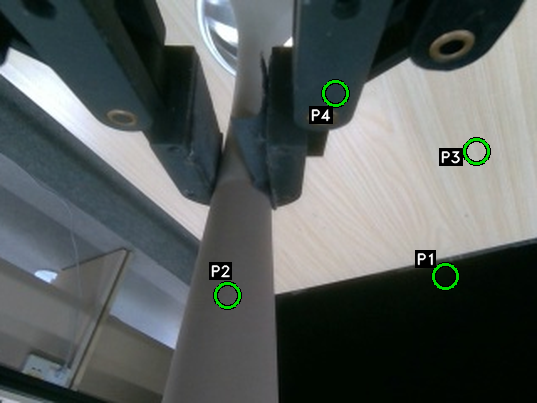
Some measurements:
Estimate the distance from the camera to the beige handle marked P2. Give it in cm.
7.5
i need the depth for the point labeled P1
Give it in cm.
60.0
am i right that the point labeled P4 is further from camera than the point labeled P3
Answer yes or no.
No.
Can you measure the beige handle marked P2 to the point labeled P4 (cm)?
4.4
